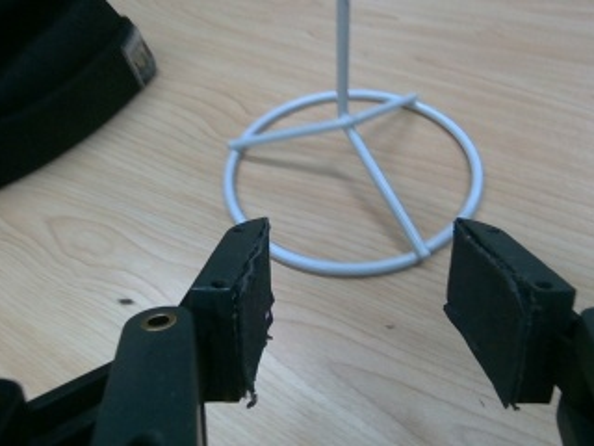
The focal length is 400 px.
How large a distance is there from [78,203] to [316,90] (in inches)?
6.22

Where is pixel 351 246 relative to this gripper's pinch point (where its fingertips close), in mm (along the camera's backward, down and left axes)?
(-76, 4, -9)

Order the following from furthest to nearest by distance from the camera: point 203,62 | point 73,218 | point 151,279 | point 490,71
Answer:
1. point 203,62
2. point 490,71
3. point 73,218
4. point 151,279

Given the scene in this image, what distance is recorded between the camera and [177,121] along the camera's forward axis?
0.861ft

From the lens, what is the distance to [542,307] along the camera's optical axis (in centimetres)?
6.7

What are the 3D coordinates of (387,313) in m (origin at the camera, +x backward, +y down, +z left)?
(-0.164, 0.037, -0.037)

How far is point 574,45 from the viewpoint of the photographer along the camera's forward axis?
0.898ft

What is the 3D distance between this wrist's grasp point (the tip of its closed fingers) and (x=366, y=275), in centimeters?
6.8

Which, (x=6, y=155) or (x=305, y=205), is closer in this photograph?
(x=305, y=205)

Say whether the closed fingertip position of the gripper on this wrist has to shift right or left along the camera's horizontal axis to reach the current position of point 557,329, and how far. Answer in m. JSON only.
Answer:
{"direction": "right", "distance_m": 0.029}

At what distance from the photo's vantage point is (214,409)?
0.149 meters

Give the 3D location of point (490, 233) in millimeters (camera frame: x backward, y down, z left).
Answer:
(-91, 2, -45)

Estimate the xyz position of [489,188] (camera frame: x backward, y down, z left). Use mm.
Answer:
(-199, -18, -98)

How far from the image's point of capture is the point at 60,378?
164 millimetres

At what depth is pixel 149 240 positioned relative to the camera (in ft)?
0.666

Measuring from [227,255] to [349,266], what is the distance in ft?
0.322

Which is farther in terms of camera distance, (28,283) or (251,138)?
(251,138)

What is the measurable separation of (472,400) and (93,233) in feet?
0.618

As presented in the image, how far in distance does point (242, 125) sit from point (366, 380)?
16.9 cm

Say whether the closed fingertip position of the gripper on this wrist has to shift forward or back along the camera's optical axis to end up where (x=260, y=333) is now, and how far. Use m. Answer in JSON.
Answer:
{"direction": "back", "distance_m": 0.022}

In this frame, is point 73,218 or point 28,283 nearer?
point 28,283

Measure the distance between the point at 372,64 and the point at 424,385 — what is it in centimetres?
22.1

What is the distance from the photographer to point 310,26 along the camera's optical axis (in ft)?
1.069

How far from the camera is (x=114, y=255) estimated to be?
0.199 metres

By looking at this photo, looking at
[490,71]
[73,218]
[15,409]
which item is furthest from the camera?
[490,71]

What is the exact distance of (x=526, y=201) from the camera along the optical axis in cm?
19.1
